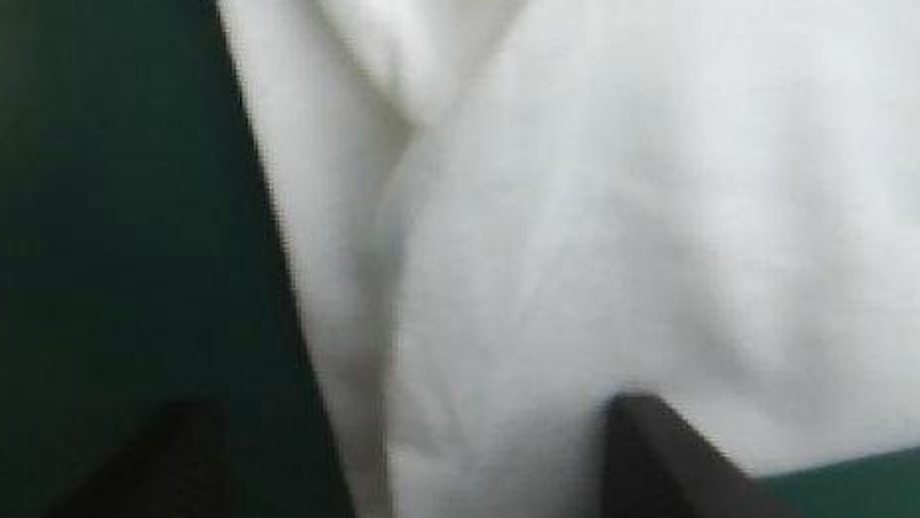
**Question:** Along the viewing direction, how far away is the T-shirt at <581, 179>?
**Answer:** 3.9 inches

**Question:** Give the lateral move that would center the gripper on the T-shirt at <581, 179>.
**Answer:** 0.6 inches to the right

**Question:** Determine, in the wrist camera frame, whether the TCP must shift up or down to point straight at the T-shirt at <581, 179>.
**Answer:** up

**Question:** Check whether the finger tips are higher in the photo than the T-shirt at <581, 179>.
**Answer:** no

